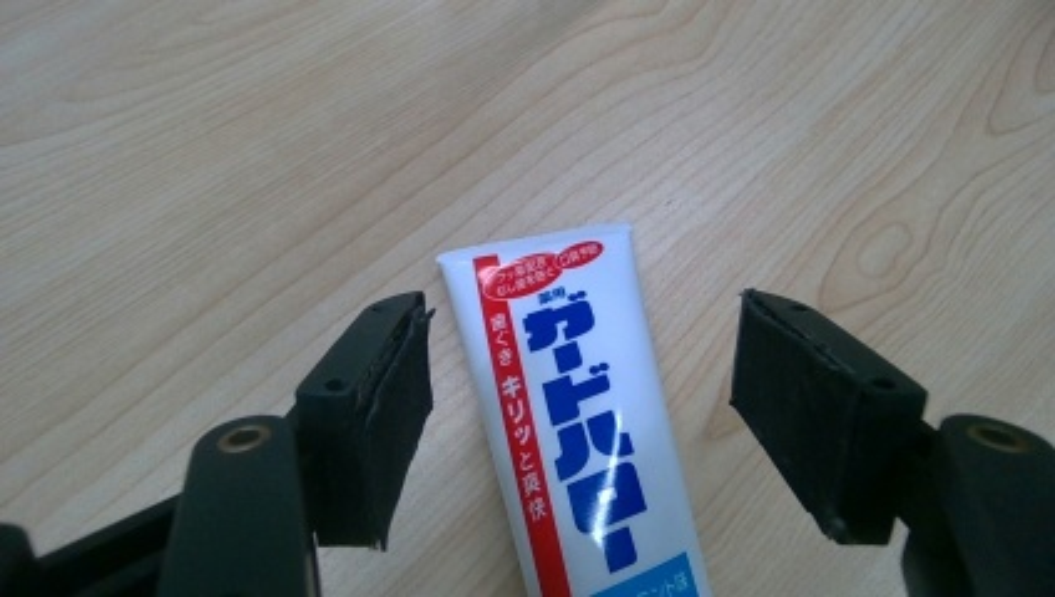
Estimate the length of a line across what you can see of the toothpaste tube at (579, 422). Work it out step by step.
Actual span ~ 4.7 cm
Edges: (492, 442), (662, 404)
Span in pixels = sqrt((662 - 492)**2 + (442 - 404)**2) = 174 px
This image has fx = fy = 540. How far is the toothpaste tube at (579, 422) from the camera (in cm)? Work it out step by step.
Distance from the camera = focal length * actual span / span in pixels = 540 * 4.7 / 174 = 14.6 cm
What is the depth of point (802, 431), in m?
0.080
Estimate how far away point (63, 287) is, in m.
0.174
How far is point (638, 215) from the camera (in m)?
0.183
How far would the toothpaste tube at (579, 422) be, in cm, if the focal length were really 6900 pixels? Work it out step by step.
Distance from the camera = focal length * actual span / span in pixels = 6900 * 4.7 / 174 = 186.4 cm
